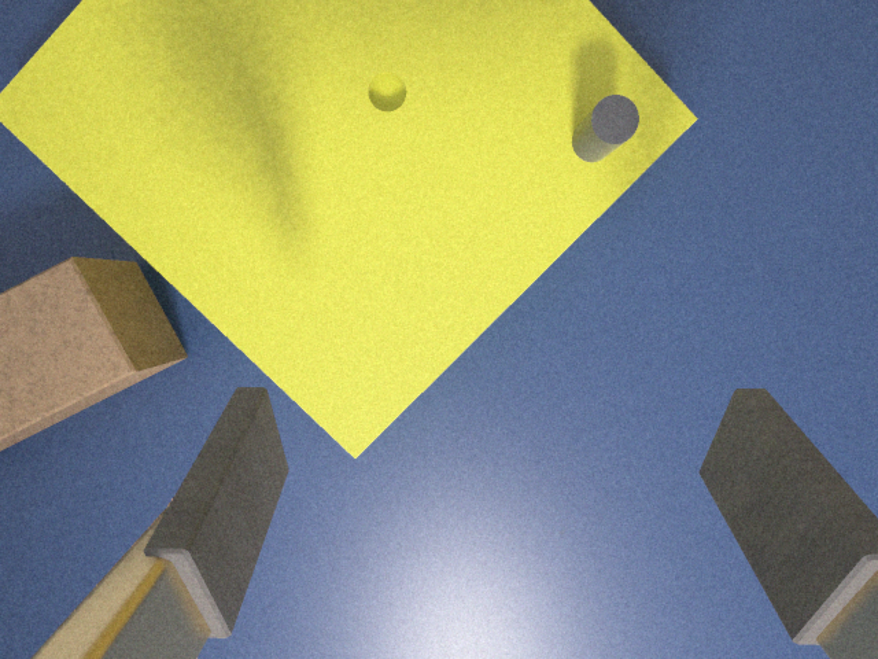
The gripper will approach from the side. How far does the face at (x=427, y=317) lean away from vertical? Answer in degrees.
90°
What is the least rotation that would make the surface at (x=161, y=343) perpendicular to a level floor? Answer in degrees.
0°
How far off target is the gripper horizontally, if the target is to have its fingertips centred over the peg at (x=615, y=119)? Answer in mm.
81 mm
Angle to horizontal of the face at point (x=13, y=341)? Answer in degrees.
0°
